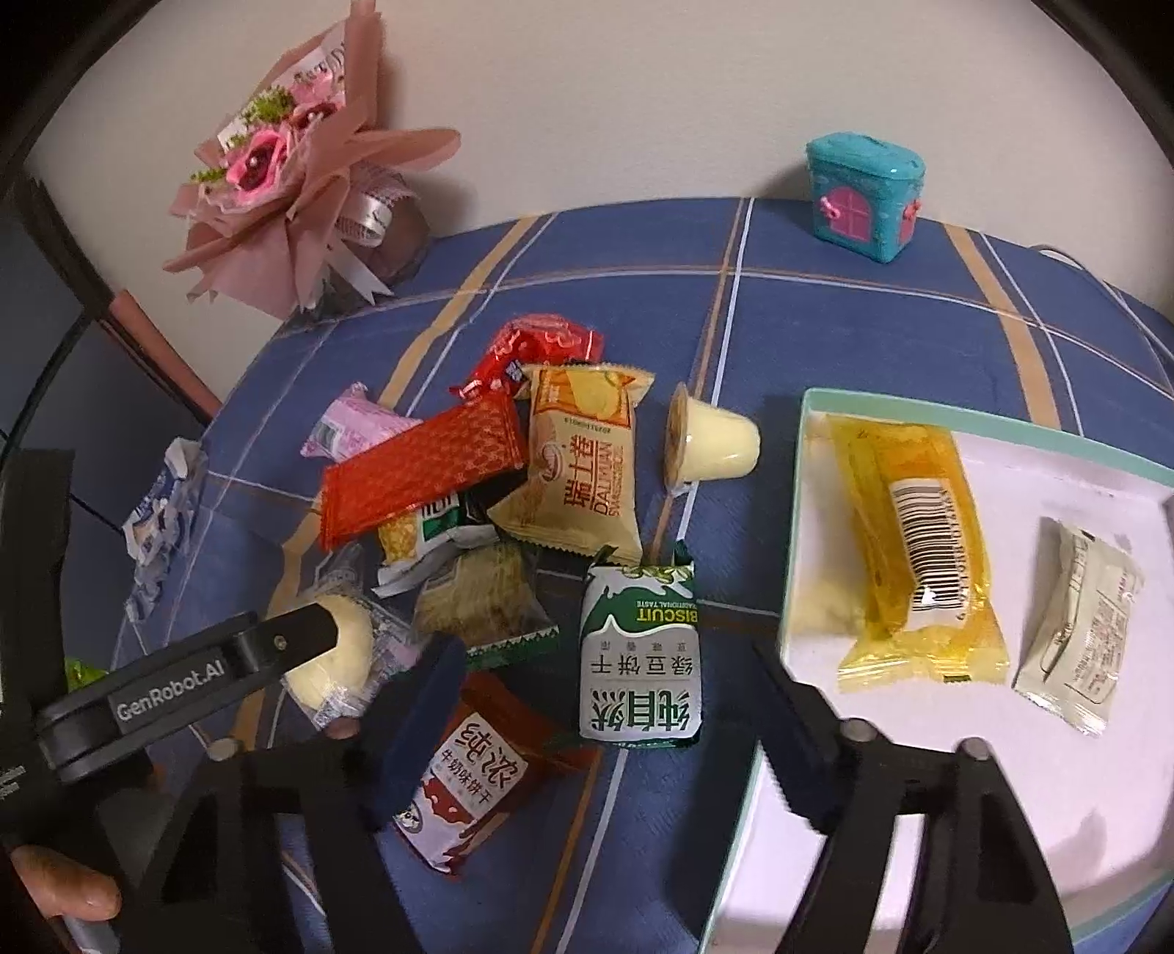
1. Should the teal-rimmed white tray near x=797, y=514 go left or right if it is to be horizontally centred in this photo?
left
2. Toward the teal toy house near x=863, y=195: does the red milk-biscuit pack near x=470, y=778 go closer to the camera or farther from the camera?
farther
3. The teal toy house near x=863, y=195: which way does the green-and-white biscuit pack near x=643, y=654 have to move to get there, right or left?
right
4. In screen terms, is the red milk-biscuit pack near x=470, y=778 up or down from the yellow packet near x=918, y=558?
down
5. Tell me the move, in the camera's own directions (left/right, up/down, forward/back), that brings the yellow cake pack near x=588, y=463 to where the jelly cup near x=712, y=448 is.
right by 5 cm; up by 1 cm; back by 1 cm
